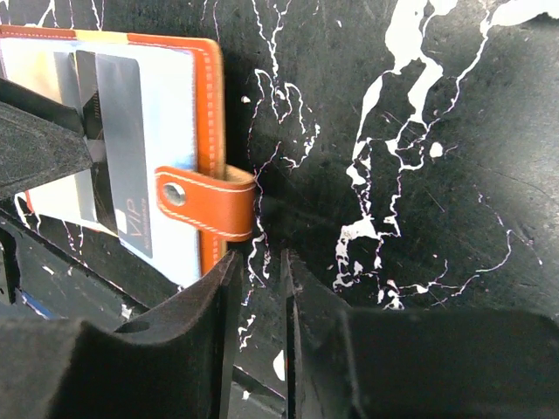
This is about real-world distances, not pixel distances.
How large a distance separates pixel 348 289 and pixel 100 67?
0.455ft

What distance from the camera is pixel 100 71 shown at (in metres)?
0.160

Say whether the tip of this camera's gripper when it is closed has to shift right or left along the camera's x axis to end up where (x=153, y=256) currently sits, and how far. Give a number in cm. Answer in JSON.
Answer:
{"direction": "left", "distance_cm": 5.1}

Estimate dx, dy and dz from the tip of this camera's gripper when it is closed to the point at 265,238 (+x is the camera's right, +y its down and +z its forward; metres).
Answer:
(0.002, -0.006, 0.016)

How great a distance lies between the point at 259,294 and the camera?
0.178 m

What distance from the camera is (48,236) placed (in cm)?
25.1

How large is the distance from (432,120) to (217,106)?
0.240 feet

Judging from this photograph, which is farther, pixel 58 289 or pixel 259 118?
pixel 58 289

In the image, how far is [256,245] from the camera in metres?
0.169

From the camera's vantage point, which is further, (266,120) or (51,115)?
(51,115)

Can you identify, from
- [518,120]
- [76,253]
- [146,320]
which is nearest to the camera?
[146,320]

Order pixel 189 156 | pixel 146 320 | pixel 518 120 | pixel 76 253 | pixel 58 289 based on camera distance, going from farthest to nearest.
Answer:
pixel 58 289
pixel 76 253
pixel 189 156
pixel 518 120
pixel 146 320

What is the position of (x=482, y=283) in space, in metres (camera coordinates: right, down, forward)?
(0.069, 0.025, 0.128)

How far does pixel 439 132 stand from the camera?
11.9 cm

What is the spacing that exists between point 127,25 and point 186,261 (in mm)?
104

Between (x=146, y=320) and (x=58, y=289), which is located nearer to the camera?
(x=146, y=320)

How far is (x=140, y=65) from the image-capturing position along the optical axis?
0.474 ft

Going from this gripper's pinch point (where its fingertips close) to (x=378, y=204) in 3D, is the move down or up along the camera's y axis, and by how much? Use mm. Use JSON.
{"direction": "up", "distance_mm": 21}

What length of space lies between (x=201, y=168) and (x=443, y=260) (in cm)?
9.4

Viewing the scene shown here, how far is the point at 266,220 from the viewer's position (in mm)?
162

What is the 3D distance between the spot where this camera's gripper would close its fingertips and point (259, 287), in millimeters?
32

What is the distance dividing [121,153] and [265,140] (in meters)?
0.066

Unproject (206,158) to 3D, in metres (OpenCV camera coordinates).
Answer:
(-0.027, -0.019, 0.142)

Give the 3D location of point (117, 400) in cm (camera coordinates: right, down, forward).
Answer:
(-2.0, 2.4, 4.7)

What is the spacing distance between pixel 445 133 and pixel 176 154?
9.6 centimetres

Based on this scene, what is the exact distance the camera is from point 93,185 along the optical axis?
0.616 ft

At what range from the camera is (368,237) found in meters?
0.142
